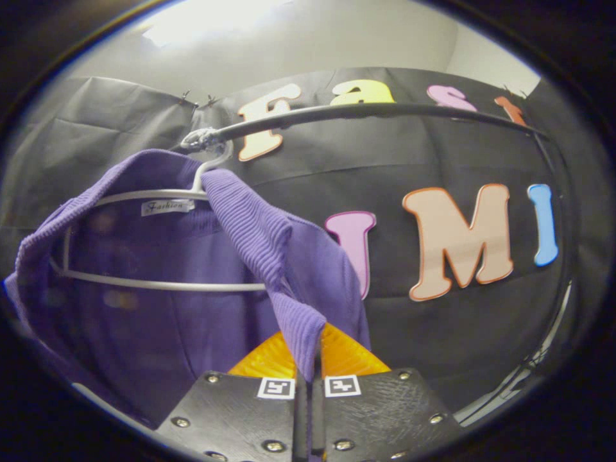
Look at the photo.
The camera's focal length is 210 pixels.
Prompt: Is a rail visible? Answer yes or no.
Response: Yes

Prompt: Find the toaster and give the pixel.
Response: The camera can't see the toaster from here.

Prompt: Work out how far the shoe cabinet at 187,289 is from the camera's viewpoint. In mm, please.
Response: The camera can't see the shoe cabinet from here.

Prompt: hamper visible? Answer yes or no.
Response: No

Prompt: Please give distance of pixel 302,122 from pixel 197,143. In mm, please.
Response: 116 mm

